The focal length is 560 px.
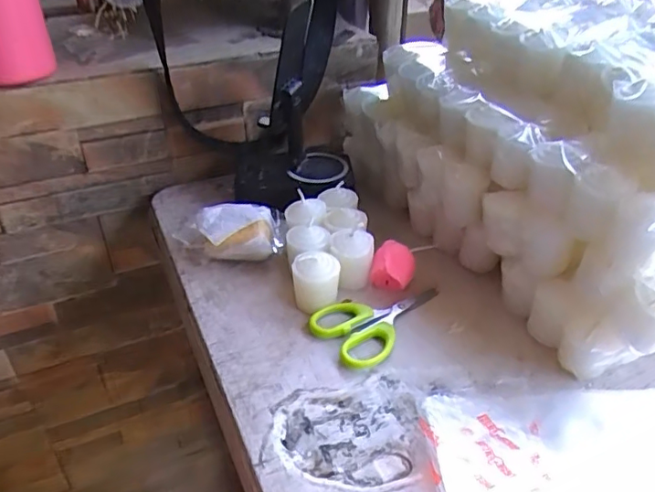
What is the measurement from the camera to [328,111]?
69.4 cm

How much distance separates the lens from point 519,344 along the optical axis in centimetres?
43.7

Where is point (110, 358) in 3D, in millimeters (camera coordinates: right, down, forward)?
(-293, 152, 758)

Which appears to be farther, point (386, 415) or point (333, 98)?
point (333, 98)

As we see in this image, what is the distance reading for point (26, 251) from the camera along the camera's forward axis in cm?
63.7

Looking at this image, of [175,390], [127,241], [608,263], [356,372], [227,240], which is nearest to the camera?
[608,263]

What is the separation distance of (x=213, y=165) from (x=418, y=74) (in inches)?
10.35

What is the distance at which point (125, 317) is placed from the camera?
28.88 inches

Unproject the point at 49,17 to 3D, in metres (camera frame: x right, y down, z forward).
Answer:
(-0.316, -0.259, 0.637)

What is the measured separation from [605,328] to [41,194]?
1.846ft

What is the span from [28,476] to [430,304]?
0.69 metres

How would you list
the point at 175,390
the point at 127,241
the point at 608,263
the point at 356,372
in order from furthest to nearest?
the point at 175,390 > the point at 127,241 > the point at 356,372 > the point at 608,263

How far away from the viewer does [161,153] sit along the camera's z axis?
630 millimetres

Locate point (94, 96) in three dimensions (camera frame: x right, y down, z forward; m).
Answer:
(-0.242, -0.155, 0.582)

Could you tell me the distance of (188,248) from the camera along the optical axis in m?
0.51

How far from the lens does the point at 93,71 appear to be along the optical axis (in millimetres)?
583

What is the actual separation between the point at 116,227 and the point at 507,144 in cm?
45.8

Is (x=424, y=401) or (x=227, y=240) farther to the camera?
(x=227, y=240)

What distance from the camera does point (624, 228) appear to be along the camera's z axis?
347 mm

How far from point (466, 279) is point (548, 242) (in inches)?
3.92

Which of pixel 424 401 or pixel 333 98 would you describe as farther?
pixel 333 98

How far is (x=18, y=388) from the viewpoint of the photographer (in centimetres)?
72.6

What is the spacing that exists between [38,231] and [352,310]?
1.293ft
